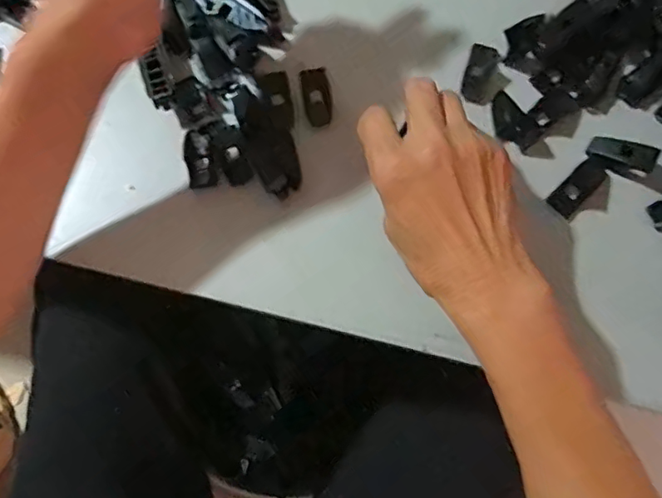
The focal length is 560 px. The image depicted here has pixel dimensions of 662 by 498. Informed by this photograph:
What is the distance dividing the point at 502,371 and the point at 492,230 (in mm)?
73

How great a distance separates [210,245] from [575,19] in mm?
283

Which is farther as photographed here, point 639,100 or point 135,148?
point 135,148

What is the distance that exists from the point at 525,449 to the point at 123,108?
45.6 centimetres

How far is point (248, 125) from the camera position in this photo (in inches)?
14.65

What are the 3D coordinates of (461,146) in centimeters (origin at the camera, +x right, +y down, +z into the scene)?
(6.7, -5.2, 28.7)

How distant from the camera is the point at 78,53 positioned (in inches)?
10.28

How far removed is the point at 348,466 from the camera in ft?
1.65

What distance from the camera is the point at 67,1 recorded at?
0.25 metres

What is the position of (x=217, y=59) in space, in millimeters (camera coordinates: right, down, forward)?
(-76, -128, 376)

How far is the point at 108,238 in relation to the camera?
353 mm

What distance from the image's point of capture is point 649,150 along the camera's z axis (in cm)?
34.7

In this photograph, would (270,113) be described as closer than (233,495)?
Yes

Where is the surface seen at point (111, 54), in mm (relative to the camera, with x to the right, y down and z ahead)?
(-107, -95, 274)

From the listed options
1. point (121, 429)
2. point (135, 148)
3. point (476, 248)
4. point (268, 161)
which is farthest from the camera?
point (135, 148)

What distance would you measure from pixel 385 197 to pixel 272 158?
106 mm

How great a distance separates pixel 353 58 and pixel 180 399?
33.9cm

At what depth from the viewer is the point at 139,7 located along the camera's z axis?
26.8 centimetres

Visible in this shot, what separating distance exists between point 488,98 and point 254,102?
0.514 feet

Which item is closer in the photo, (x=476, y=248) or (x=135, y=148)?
(x=476, y=248)

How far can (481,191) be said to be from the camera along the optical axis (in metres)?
0.28

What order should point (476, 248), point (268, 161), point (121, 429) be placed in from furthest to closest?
1. point (121, 429)
2. point (268, 161)
3. point (476, 248)

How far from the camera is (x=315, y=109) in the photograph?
1.230 feet
